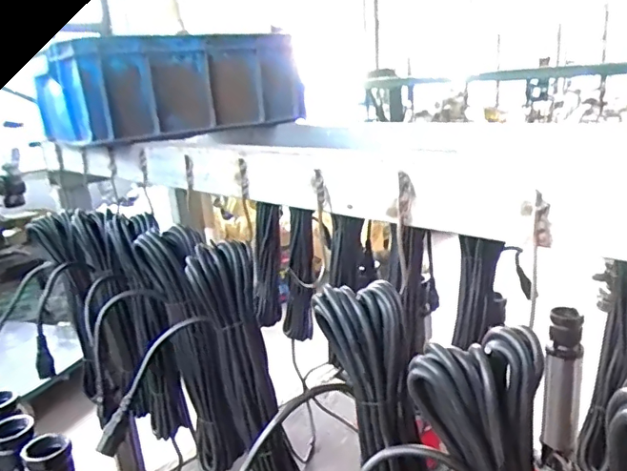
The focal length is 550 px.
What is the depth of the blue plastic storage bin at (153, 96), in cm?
83.6
